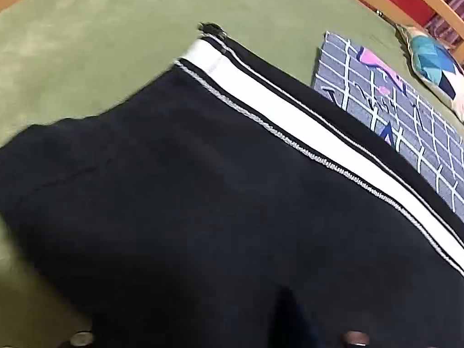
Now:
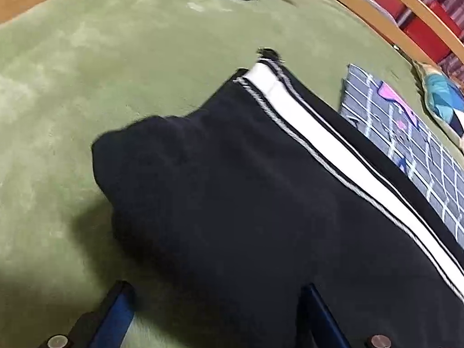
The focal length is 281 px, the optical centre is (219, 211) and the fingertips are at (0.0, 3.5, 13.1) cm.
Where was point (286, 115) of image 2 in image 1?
[236, 93]
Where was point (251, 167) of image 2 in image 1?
[193, 159]
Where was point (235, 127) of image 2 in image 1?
[172, 117]
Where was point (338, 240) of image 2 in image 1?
[307, 223]
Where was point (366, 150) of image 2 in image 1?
[341, 124]
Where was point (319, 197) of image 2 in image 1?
[281, 179]
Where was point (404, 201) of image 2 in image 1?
[389, 171]
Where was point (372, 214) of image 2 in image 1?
[350, 190]
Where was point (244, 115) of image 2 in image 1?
[184, 100]
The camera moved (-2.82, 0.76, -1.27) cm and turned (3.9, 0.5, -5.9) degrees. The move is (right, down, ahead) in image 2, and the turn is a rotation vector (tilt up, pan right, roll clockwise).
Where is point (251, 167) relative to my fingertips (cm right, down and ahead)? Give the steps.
Match in image 1: (193, 159)
Lens distortion: small
With the camera's turn undone = (193, 159) rotated by (-3.9, -0.5, 5.9) degrees = (195, 176)
Disparity in x = 195 - 251 = -56 px
Pixels from centre = 195 - 219 = -24 px
Depth = (focal length * move right - pixels from centre * move ahead) / disparity = (281 * (-2.82) - (-24) * (-1.27)) / (-56) = (-792.42 - 30.48) / (-56) = -822.9 / (-56) = 14.7 cm
Right of the camera = (x - centre x) * depth / focal length = (251 - 219) * 14.7 / 281 = 1.7 cm
Down from the camera = (y - centre y) * depth / focal length = (167 - 211) * 14.7 / 281 = -2.3 cm
Offset = (right, down, depth) - fingertips = (1.7, -2.3, 14.7) - (0.0, 3.5, 13.1) = (1.7, -5.8, 1.6) cm
Between the fingers? no
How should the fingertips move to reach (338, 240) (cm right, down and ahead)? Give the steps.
Match in image 1: (307, 223)
Lens distortion: too large to triangulate
Depth by eye: about 16.1 cm
Right of the camera: about 7.3 cm
Down from the camera: about 1.7 cm
Offset = (right, down, depth) - fingertips = (7.3, 1.7, 16.1) - (0.0, 3.5, 13.1) = (7.3, -1.8, 3.0) cm
Between the fingers? no
